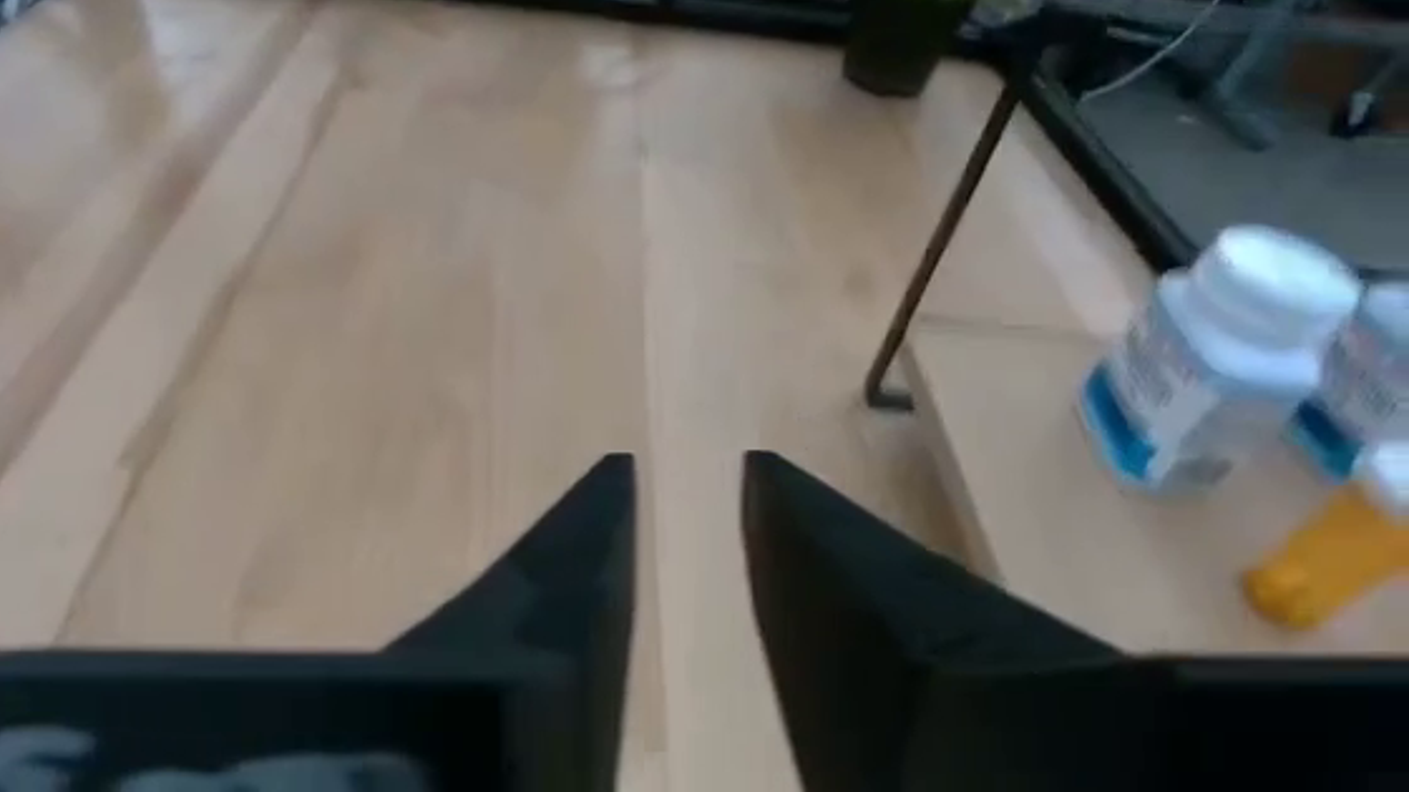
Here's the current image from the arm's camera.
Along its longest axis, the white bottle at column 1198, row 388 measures 92 millimetres.
